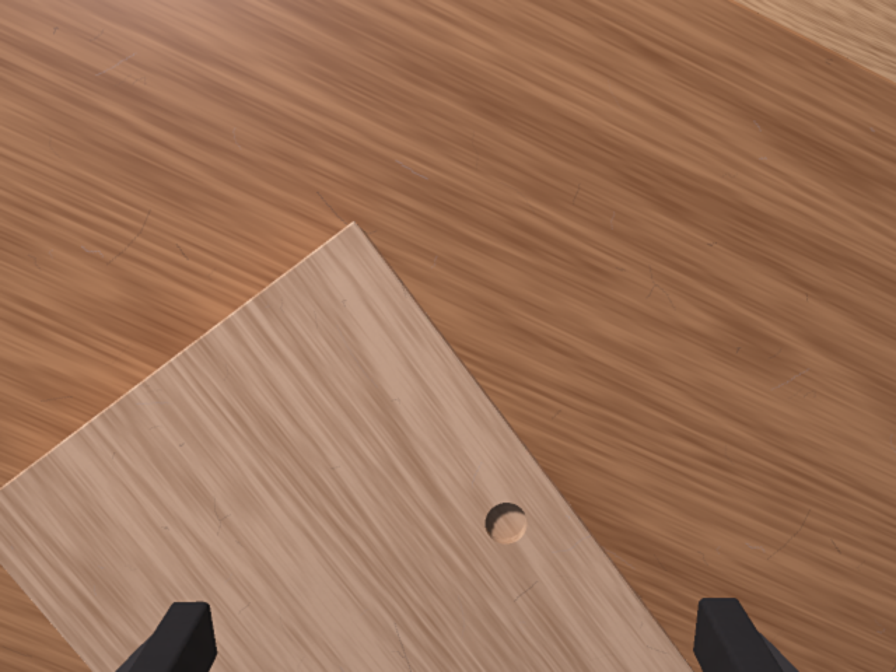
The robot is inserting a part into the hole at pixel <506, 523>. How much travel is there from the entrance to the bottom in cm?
0.3

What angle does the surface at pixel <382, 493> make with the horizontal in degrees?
0

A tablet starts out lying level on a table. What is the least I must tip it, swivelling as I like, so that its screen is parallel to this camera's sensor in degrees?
5

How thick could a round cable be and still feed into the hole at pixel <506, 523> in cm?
1.0

